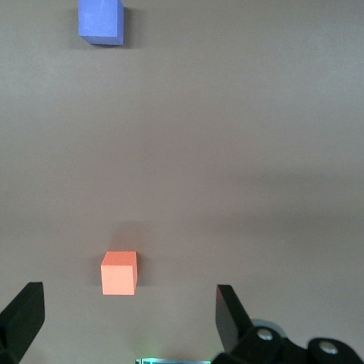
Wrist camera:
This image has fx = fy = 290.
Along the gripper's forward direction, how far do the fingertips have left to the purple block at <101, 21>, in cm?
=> around 31.1 centimetres
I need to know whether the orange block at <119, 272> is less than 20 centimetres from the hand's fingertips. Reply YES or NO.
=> NO
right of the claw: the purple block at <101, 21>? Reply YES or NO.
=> NO
